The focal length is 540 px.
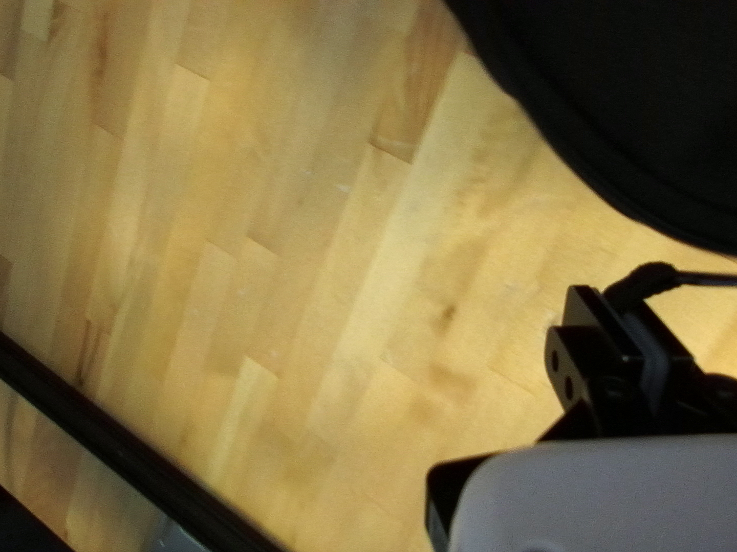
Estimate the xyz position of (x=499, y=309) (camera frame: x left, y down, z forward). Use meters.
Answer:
(-0.069, 0.018, 0.281)

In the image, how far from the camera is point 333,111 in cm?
30.3

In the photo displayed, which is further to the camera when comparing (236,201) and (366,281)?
(236,201)

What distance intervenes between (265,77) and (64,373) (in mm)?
298

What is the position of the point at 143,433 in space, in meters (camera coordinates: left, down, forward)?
(0.172, 0.121, 0.416)

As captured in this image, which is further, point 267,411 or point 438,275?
point 267,411

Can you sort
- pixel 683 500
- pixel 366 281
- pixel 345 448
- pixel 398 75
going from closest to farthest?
pixel 683 500, pixel 398 75, pixel 366 281, pixel 345 448

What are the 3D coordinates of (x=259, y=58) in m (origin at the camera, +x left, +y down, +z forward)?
(0.063, -0.126, 0.317)

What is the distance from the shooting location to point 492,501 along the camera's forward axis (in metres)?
0.073

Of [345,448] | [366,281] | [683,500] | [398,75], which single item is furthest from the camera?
[345,448]

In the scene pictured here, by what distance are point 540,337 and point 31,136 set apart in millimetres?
389

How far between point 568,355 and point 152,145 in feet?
1.043

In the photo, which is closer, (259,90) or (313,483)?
(259,90)

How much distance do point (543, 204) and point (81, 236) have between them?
33.1 cm

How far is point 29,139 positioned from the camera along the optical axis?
16.23 inches

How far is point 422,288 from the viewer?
29.8 cm

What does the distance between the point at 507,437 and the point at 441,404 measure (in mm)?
40

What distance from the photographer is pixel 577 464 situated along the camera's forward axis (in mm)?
76

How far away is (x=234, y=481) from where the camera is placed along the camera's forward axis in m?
0.385

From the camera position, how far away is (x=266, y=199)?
1.088 feet

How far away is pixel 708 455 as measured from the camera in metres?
0.076

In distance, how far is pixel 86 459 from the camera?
1.484 ft

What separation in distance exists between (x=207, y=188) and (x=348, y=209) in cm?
10.2
